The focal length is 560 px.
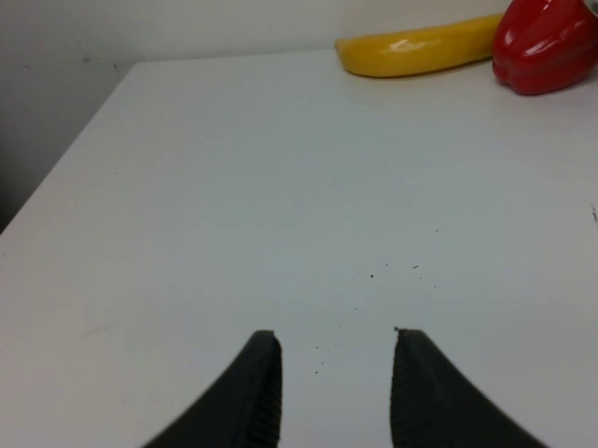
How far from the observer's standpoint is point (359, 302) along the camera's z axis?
11.83 inches

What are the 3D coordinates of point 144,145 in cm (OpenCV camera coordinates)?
(-12.4, -6.3, 45.9)

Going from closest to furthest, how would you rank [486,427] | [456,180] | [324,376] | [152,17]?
[486,427] < [324,376] < [456,180] < [152,17]

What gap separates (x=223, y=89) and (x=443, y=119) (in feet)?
0.67

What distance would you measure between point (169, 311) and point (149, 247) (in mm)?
60

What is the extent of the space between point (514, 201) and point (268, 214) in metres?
0.16

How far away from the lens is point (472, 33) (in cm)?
46.5

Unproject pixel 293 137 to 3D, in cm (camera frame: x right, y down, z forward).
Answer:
(-0.4, -6.7, 43.7)

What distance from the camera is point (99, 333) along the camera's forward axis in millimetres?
310

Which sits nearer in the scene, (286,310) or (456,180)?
(286,310)

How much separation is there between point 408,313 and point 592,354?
87 millimetres

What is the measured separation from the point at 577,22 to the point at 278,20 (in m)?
0.26

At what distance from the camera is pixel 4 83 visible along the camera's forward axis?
2.000 feet

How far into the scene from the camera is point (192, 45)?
563 millimetres

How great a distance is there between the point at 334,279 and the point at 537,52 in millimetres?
239

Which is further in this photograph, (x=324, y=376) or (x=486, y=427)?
(x=324, y=376)

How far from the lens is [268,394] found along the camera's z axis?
0.314 feet

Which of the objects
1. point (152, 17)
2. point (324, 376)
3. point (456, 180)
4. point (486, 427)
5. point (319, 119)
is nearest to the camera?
point (486, 427)

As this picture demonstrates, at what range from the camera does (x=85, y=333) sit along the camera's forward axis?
311 millimetres

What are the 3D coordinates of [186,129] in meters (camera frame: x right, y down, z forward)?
(-0.092, -0.078, 0.469)

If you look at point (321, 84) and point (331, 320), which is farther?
point (321, 84)

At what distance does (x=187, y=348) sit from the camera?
0.29 meters

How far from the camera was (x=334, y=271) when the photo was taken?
1.051ft
